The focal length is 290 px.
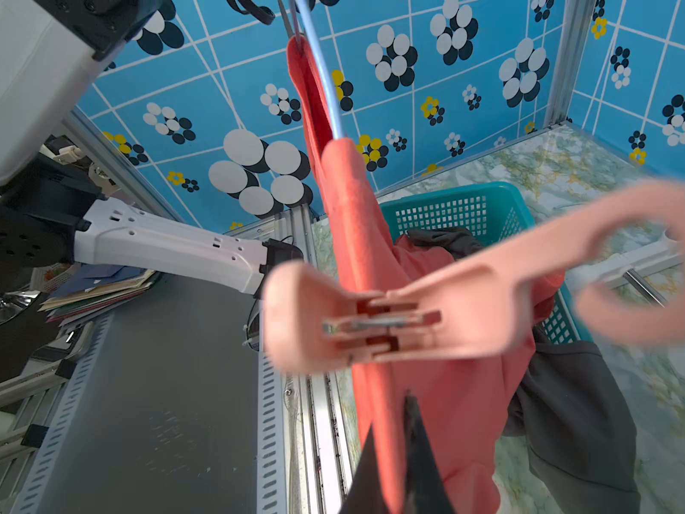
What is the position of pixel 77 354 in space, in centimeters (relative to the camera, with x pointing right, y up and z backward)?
(-50.8, -17.7, -64.9)

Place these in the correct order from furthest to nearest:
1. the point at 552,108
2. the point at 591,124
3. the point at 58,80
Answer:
1. the point at 552,108
2. the point at 591,124
3. the point at 58,80

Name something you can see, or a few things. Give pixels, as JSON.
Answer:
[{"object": "pink clothespin", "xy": [468, 288]}]

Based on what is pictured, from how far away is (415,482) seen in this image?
6.1 centimetres

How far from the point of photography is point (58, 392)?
61.0 cm

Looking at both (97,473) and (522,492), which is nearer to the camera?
(522,492)

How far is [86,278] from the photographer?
772mm

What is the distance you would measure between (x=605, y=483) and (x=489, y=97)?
73.9cm

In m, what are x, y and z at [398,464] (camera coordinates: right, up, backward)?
(0.013, -0.042, -0.062)

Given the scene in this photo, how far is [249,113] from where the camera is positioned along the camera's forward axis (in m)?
0.629

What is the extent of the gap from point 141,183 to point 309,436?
2.007 feet

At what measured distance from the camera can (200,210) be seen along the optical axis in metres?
0.762

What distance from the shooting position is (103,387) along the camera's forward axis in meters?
0.586

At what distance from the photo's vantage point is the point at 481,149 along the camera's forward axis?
2.518 feet

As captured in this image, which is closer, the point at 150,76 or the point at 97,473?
the point at 97,473

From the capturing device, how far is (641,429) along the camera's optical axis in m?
0.300

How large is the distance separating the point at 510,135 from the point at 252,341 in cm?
81.3

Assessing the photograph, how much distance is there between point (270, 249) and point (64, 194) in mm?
224
